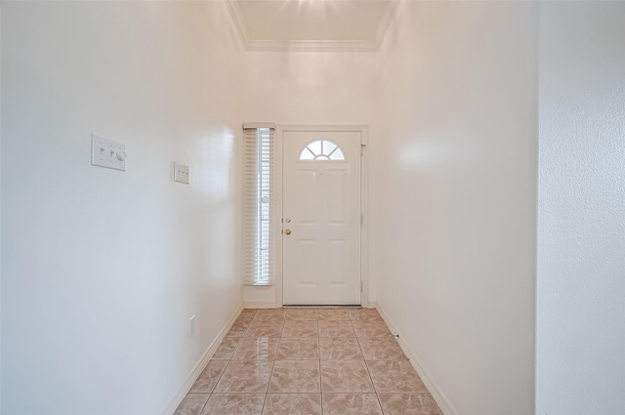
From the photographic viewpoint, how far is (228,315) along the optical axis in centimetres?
230

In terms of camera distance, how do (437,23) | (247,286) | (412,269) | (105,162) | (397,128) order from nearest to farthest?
1. (105,162)
2. (437,23)
3. (412,269)
4. (397,128)
5. (247,286)

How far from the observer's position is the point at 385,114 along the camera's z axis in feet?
8.43

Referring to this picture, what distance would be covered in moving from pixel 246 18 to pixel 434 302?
296 centimetres

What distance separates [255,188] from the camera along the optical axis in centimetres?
282

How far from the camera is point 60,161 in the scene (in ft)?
2.52

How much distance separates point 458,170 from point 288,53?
7.99ft

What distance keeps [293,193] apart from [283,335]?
142 centimetres

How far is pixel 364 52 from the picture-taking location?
284 centimetres

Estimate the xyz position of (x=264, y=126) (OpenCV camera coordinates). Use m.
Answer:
(-0.53, -0.89, 2.77)

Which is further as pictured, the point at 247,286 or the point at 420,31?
the point at 247,286

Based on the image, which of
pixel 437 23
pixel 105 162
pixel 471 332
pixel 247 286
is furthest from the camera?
pixel 247 286

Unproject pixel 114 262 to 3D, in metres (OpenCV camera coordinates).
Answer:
(-0.76, 0.21, 0.97)

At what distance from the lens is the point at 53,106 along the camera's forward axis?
75 centimetres

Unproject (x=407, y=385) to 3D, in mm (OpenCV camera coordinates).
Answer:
(602, 1124, 1589)

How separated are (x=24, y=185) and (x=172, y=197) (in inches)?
27.8

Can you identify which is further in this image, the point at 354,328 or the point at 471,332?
the point at 354,328

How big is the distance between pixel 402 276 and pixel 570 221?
4.32 feet

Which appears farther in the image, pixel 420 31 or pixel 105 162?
pixel 420 31

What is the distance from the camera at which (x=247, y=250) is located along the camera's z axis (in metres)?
2.80

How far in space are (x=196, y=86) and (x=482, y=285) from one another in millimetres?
1986

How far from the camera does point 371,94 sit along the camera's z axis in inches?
112

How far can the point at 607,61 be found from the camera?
84 cm
